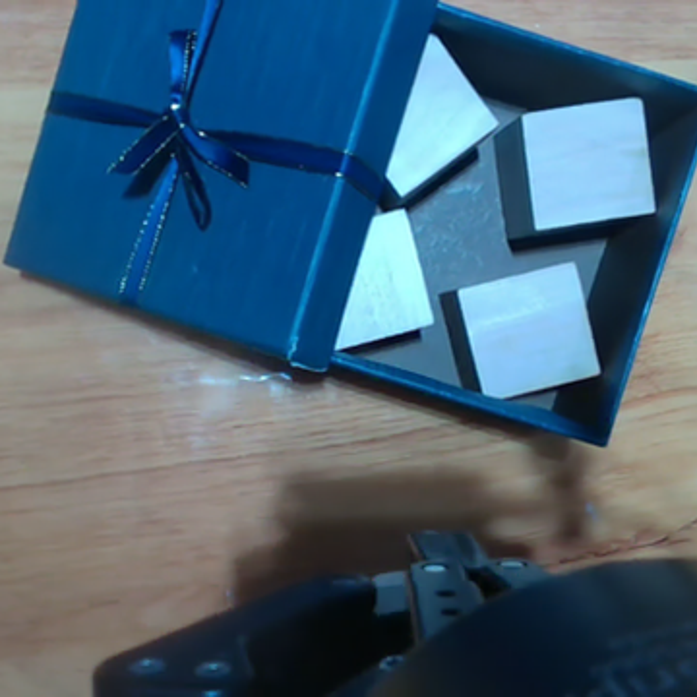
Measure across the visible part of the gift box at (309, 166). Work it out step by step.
True size ~ 26.3 cm
Opposite edges: (54, 86), (658, 276)
Apparent size = sqrt((658 - 54)**2 + (276 - 86)**2) = 633 px
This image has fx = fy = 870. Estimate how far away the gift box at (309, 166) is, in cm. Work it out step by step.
Distance from the camera = focal length * true size / apparent size = 870 * 26.3 / 633 = 36.1 cm
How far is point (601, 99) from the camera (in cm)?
37.6
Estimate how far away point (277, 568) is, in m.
0.422
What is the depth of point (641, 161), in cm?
36.4
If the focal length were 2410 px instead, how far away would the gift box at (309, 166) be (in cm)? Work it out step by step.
Distance from the camera = focal length * true size / apparent size = 2410 * 26.3 / 633 = 100.1 cm
